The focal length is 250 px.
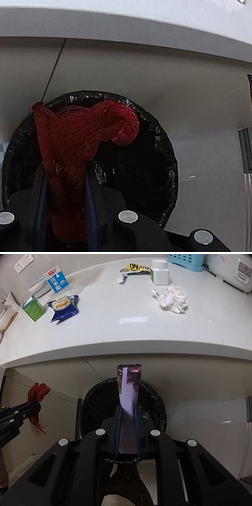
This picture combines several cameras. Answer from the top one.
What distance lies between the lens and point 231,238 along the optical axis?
130.4 centimetres

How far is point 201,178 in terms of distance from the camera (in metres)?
1.263

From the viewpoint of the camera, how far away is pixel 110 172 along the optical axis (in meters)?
0.587

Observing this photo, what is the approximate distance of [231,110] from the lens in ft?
2.342

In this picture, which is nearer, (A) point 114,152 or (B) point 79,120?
(B) point 79,120

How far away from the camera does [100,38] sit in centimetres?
19.9

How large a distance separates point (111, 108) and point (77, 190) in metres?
0.045

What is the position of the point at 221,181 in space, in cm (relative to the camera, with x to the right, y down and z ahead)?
(56.6, 31.6, 132.9)

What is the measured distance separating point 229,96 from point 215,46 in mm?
330

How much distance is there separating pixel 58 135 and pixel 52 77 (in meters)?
0.220

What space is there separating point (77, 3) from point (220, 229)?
1.439m

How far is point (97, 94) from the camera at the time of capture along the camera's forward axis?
0.376 metres

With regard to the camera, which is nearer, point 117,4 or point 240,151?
point 117,4

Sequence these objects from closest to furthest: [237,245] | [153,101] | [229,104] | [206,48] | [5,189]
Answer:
[206,48]
[5,189]
[153,101]
[229,104]
[237,245]

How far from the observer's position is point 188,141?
1.256 metres

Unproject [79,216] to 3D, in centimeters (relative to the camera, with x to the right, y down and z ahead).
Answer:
(-2.1, 4.5, 11.4)

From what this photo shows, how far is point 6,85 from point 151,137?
24.6cm

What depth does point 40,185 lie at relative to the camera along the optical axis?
94mm

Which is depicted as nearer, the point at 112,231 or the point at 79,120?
the point at 112,231

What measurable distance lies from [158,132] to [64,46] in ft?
0.749

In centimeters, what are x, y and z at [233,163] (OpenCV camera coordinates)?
(66.6, 22.4, 139.6)

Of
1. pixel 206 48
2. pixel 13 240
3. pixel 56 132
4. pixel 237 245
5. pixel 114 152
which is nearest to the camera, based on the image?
pixel 13 240

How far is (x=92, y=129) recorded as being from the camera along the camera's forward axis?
0.117 m
